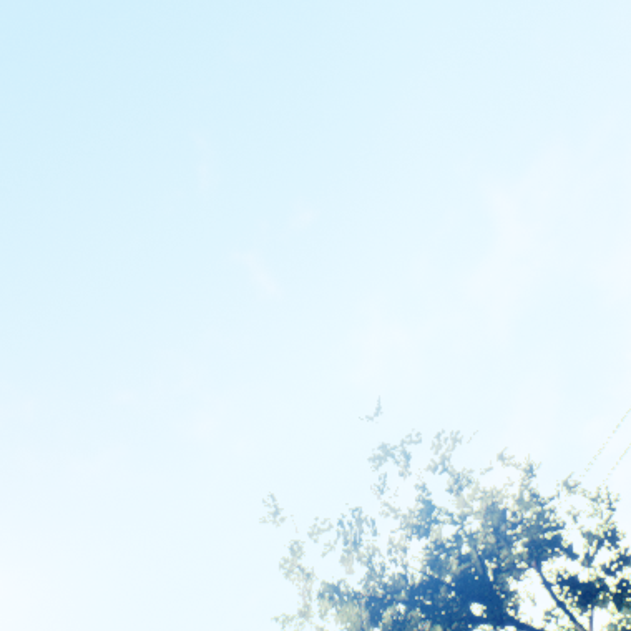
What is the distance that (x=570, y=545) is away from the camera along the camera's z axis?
25298mm

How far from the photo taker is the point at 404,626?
21286 mm

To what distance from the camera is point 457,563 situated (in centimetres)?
2055

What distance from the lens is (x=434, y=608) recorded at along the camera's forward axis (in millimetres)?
19649

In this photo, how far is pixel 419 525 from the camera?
66.4 feet
